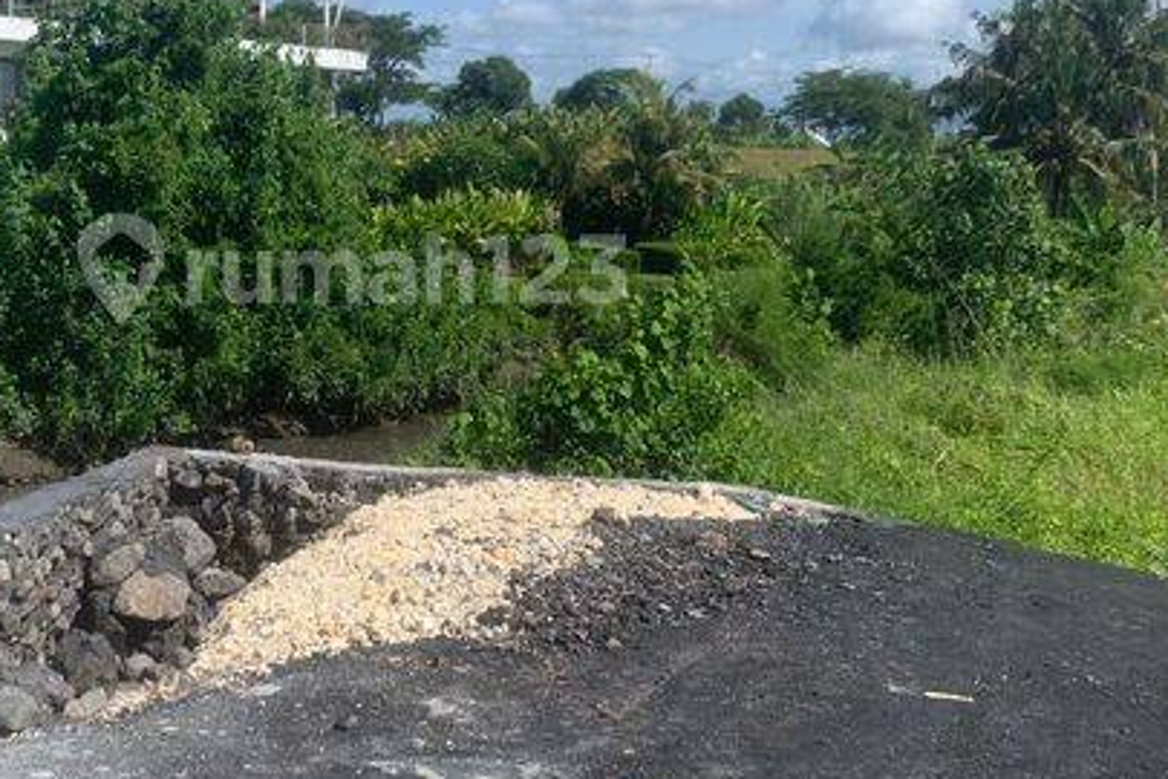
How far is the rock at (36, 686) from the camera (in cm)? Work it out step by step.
Edge pixels: (7, 668), (68, 701)
Actual size: about 30.3 cm
Size in pixels = sqrt((68 - 7)^2 + (701 - 668)^2) = 69 px
Focal length: about 1660 px
Distance from the camera = focal length * actual size / size in pixels = 1660 * 30.3 / 69 = 729.0 cm
